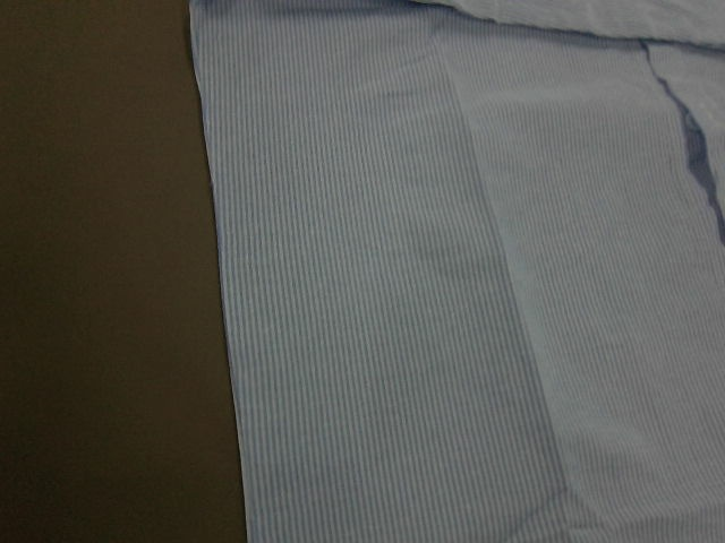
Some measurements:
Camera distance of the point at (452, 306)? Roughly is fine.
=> approx. 10 inches
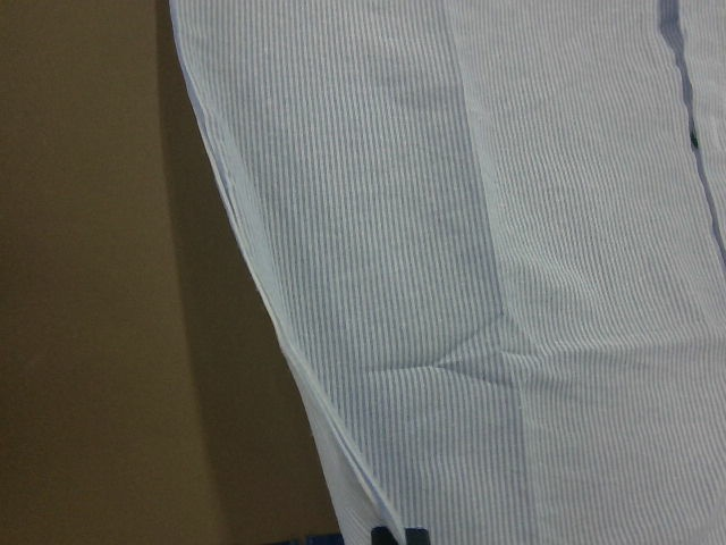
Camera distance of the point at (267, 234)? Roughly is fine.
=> approx. 9 inches
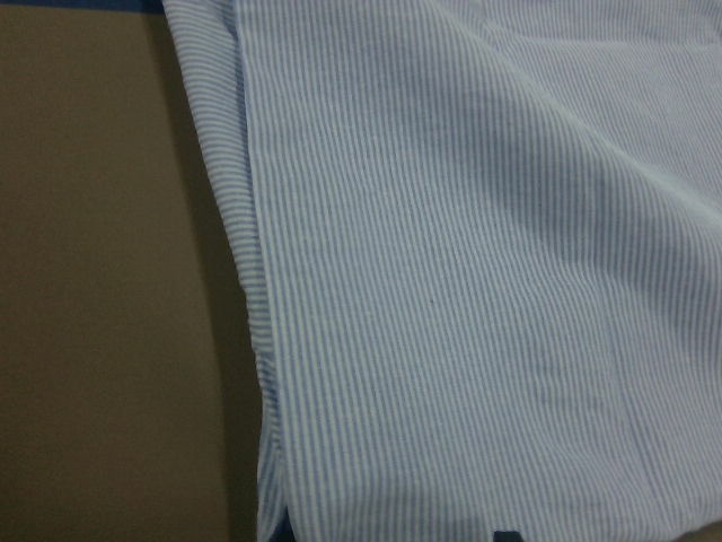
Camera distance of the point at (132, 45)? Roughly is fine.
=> approx. 8 inches
